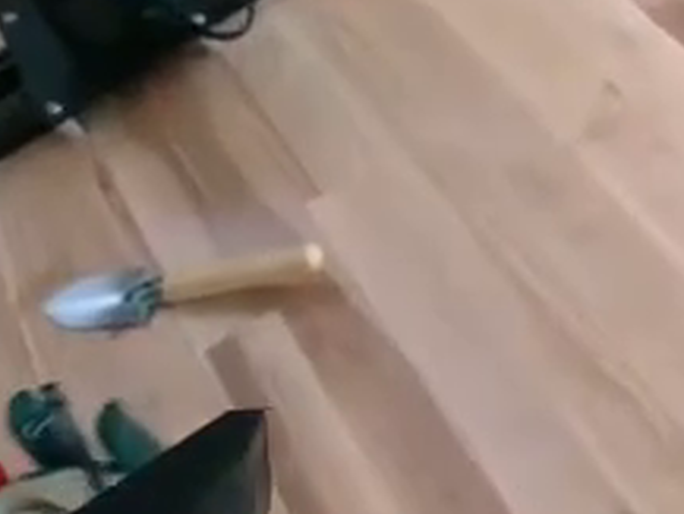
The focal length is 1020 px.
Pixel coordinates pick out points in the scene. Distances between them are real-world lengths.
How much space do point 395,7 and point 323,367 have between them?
0.250 metres

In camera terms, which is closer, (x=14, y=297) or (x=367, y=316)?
(x=367, y=316)

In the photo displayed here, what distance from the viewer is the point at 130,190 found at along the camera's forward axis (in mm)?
635

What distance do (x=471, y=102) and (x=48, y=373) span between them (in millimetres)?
284

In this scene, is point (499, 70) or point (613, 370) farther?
point (499, 70)

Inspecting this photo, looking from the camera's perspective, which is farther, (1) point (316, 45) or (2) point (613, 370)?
(1) point (316, 45)

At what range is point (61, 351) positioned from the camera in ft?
1.923

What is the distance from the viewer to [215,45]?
0.680 metres

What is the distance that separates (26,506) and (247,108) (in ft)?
1.068

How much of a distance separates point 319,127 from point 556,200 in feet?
0.516

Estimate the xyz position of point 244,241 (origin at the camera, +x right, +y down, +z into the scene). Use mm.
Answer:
(-54, -9, 584)

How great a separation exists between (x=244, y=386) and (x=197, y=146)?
175mm

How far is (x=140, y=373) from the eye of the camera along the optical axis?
558mm

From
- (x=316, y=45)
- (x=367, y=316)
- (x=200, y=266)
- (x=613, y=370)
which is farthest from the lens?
(x=316, y=45)

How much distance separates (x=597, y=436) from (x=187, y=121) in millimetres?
334

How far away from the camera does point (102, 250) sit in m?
0.616

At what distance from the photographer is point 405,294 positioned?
20.86 inches

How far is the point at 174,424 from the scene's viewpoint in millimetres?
535

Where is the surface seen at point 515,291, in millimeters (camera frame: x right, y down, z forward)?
(88, 17, 510)

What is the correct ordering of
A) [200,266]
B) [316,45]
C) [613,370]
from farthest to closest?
[316,45], [200,266], [613,370]

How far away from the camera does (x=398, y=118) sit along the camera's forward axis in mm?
596

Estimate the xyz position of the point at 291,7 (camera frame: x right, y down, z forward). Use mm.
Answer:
(-32, -164, 676)

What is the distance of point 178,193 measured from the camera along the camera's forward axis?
24.45 inches
